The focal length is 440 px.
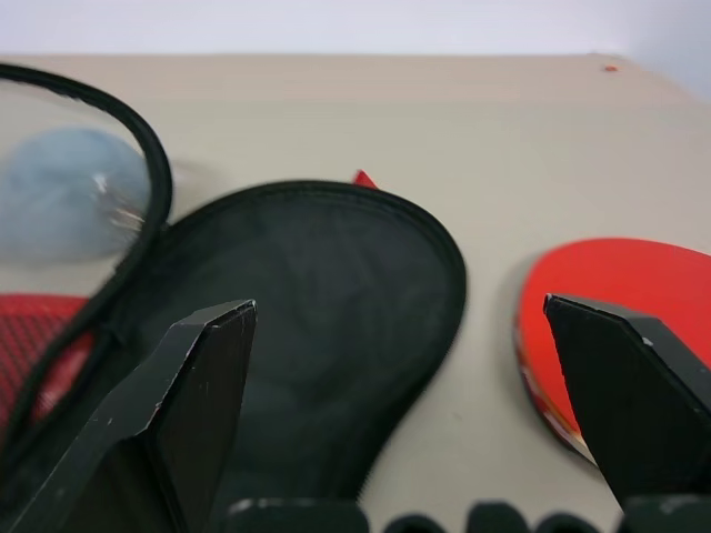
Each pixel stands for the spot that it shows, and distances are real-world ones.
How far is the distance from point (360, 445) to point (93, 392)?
11.2cm

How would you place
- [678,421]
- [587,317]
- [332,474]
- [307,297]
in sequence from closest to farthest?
[678,421], [587,317], [332,474], [307,297]

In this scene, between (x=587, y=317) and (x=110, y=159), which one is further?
(x=110, y=159)

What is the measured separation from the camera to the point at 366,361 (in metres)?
0.20

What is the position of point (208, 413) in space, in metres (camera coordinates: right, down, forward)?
(-0.023, 0.024, 0.072)

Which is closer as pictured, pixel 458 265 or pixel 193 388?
pixel 193 388

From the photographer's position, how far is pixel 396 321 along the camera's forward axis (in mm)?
219

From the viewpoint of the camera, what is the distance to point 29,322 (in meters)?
0.20

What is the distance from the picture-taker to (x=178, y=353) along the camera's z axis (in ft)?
0.23

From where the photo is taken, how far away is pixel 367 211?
0.933 ft

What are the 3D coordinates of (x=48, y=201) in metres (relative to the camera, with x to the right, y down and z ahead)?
(-0.166, -0.036, 0.238)

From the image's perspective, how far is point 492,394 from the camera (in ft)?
0.63

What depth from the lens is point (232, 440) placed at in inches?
3.30

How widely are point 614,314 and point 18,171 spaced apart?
0.28 m

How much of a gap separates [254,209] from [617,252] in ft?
0.72

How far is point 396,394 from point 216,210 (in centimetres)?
17.0

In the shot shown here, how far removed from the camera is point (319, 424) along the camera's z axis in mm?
178

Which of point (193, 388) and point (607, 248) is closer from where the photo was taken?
point (193, 388)

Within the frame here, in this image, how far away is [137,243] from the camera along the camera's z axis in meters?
0.21

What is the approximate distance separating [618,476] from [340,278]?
177 millimetres

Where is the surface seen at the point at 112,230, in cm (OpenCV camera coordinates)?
(-13.6, -2.1, 24.8)

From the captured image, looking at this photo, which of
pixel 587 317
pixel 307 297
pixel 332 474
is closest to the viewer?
pixel 587 317

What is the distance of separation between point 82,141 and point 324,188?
0.473 feet
